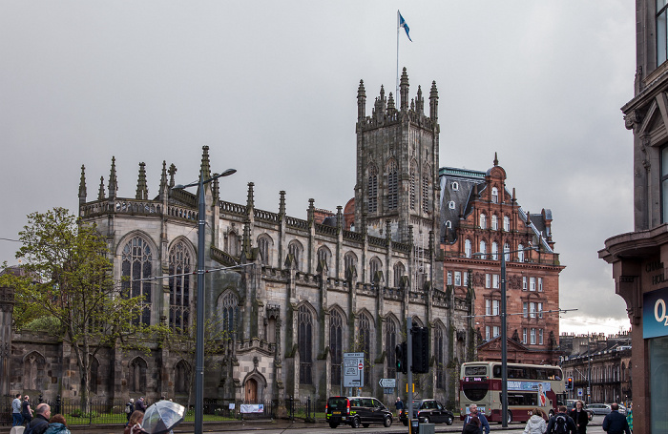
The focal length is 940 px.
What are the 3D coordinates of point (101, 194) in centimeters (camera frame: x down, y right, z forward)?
(-149, -1514, 6122)

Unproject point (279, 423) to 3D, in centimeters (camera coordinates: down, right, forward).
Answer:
(1160, -309, 5288)

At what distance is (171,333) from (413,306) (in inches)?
1118

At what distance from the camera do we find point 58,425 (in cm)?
1434

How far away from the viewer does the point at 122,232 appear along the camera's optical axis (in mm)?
59969

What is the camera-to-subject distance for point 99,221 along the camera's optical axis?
6034 cm

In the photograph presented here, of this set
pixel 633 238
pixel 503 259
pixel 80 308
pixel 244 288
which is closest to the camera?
pixel 633 238

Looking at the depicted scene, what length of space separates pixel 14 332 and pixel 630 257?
115 feet

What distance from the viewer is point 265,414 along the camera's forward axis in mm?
54125

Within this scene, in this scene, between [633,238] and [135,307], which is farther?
[135,307]

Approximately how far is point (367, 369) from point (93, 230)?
27.1m

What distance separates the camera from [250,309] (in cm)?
6088

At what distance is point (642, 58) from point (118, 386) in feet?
120

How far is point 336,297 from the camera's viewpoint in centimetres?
7025

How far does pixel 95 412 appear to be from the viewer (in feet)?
157

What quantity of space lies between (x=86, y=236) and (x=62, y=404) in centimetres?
912

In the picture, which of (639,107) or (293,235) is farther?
(293,235)

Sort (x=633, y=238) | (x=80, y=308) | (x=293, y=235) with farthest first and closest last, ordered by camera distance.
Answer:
(x=293, y=235) → (x=80, y=308) → (x=633, y=238)

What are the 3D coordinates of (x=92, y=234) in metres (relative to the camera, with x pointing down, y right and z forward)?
(0.92, -12.96, 50.34)

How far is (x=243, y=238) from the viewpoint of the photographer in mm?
61219

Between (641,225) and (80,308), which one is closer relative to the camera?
(641,225)

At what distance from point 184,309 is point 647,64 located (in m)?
42.7

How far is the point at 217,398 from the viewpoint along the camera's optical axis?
55.5 m
